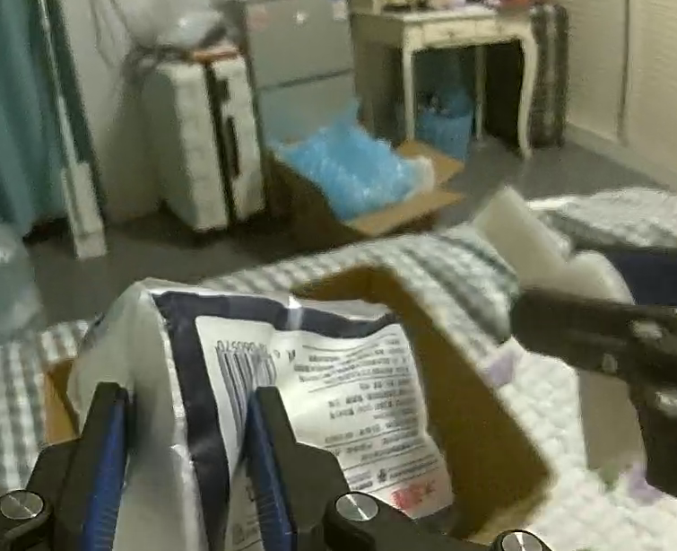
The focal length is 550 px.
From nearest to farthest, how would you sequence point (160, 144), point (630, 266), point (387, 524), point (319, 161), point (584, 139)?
point (387, 524) < point (630, 266) < point (319, 161) < point (160, 144) < point (584, 139)

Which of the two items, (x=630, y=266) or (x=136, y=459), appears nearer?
(x=136, y=459)

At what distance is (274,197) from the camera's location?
1.868 m

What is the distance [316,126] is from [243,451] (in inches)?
71.62

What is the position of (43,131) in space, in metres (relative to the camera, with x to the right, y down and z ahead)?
(-1.022, -0.519, 1.706)

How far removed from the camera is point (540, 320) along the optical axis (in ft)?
0.507

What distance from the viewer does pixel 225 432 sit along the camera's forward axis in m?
0.100

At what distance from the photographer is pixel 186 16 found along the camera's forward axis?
5.081 ft

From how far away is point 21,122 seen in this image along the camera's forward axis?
1655 mm

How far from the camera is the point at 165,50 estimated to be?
160.6cm

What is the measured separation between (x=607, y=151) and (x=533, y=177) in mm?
539

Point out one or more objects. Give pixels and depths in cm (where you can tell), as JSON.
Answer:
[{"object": "open cardboard box", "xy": [485, 423]}, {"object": "foam", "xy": [521, 234], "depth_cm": 16.5}]

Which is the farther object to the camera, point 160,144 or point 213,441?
point 160,144

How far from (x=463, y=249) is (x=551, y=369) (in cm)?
16.6

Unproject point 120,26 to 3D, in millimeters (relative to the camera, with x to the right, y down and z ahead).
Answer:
(-713, -872, 1669)

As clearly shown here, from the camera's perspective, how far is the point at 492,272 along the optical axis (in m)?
0.496

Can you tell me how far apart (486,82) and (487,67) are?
0.070 meters

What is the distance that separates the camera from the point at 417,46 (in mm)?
1869
